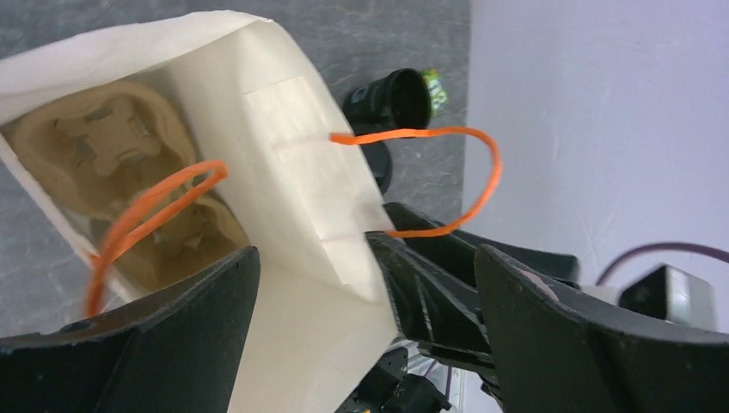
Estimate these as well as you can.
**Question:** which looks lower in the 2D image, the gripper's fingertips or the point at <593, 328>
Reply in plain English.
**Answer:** In the 2D image, the point at <593, 328> appears lower than the gripper's fingertips.

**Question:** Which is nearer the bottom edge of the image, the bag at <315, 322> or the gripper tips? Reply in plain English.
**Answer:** The bag at <315, 322> is nearer the bottom of the image than the gripper tips.

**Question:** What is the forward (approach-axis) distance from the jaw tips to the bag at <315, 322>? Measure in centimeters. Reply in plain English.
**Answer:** Looks like 2.9 centimeters.

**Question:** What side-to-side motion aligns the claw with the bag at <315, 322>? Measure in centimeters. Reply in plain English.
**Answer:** 3.9 centimeters to the left, approximately.

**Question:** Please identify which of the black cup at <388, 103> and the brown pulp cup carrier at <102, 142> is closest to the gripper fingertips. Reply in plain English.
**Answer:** The brown pulp cup carrier is nearest.

